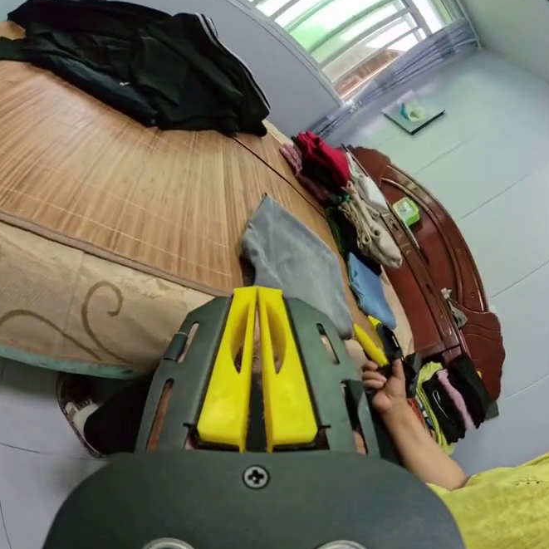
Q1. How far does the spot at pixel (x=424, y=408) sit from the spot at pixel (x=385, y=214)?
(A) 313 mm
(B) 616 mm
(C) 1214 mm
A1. (C) 1214 mm

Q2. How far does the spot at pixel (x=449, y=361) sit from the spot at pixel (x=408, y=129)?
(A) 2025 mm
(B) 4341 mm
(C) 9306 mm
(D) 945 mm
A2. (A) 2025 mm

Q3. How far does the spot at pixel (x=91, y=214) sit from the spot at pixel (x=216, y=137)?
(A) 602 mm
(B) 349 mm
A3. (A) 602 mm

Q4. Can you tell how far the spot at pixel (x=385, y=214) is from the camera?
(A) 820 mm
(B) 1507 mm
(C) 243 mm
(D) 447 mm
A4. (B) 1507 mm

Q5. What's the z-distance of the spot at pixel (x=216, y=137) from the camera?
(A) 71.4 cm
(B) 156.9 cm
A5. (A) 71.4 cm

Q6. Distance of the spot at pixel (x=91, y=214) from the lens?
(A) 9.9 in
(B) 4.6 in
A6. (A) 9.9 in

